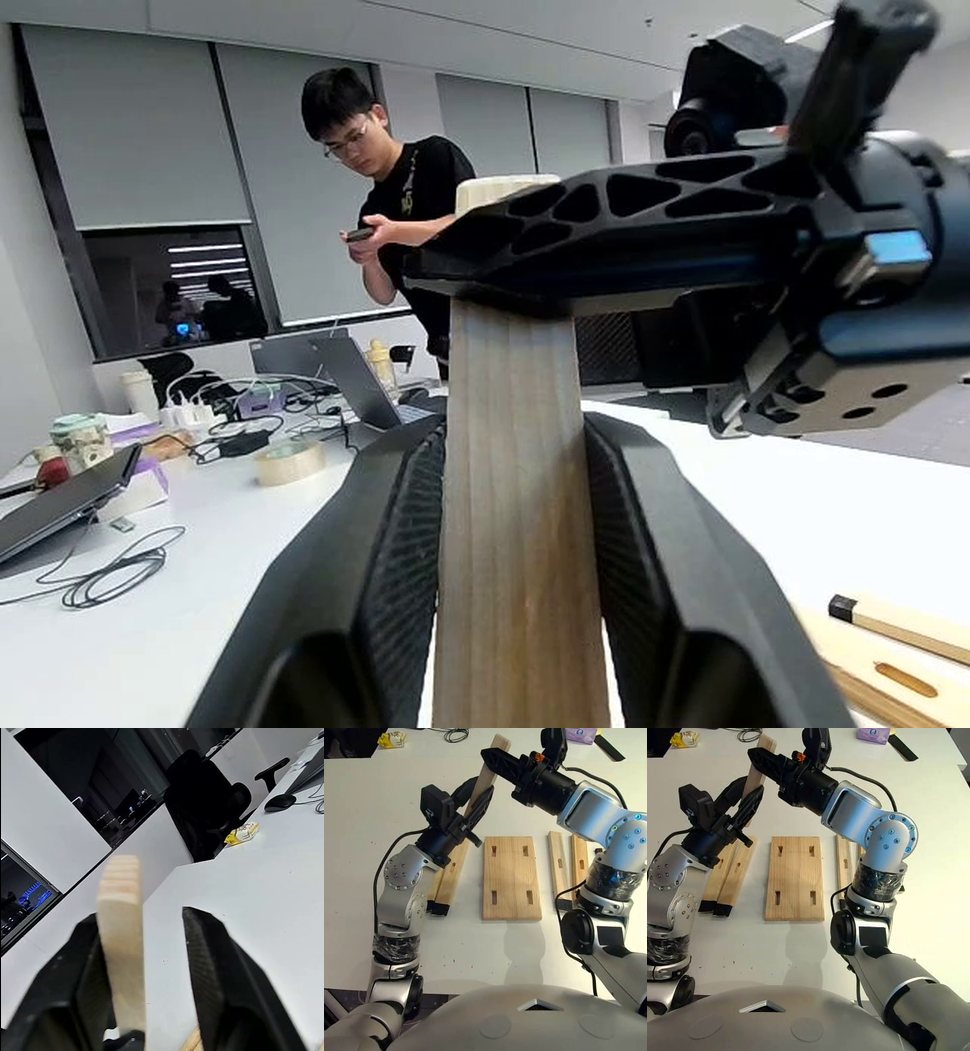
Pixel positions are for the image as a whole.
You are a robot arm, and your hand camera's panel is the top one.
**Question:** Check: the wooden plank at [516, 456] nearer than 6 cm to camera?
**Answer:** No.

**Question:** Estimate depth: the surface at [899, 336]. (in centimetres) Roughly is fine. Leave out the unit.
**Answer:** 8

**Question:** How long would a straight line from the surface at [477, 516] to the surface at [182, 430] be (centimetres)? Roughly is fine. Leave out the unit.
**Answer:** 124

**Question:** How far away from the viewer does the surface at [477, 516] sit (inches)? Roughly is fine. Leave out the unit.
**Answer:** 3

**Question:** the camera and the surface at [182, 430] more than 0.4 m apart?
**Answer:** Yes.

